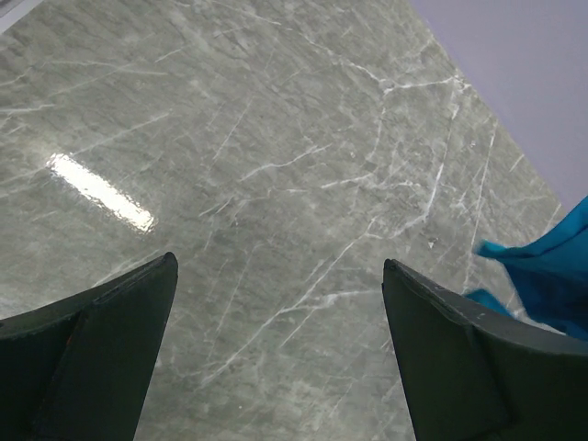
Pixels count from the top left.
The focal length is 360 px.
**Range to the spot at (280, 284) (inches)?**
15.2 in.

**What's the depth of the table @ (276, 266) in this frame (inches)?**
15.2 in.

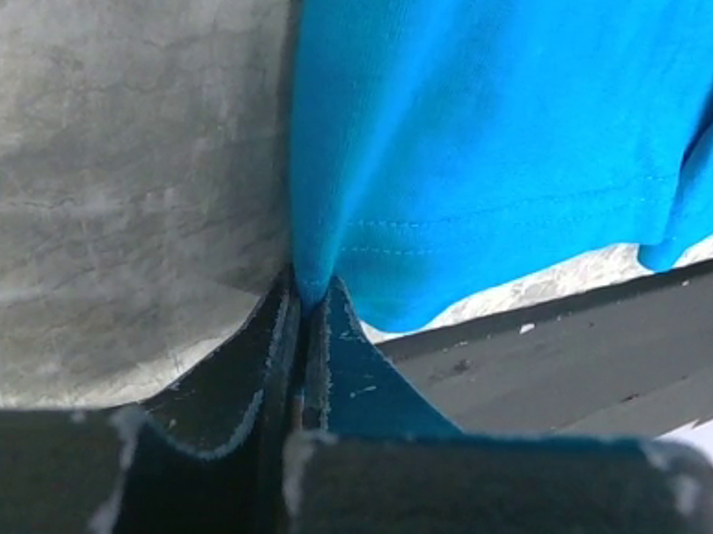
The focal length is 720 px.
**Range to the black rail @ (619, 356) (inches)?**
10.6 in.

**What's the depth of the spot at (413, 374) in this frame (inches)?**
8.0 in.

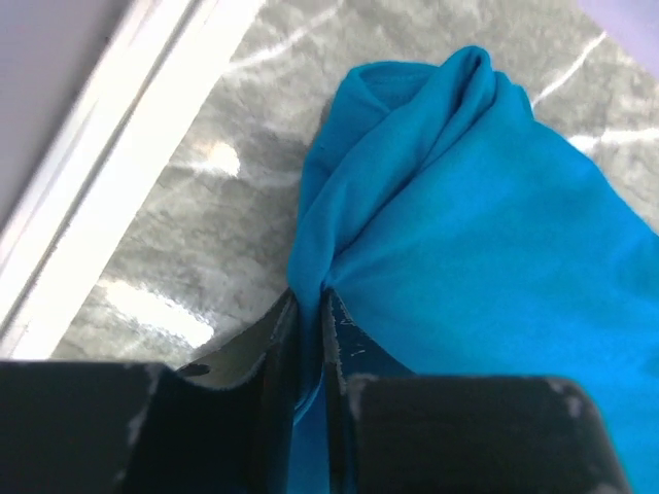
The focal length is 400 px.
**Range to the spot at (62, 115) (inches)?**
5.9 in.

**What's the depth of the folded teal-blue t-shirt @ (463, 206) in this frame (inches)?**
6.0 in.

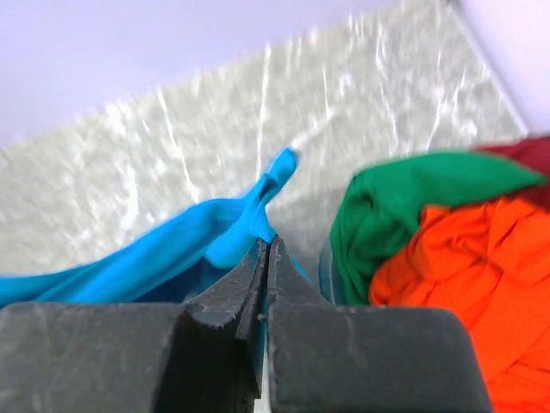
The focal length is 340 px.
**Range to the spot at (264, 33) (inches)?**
25.2 in.

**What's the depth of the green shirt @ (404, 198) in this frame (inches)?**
14.7 in.

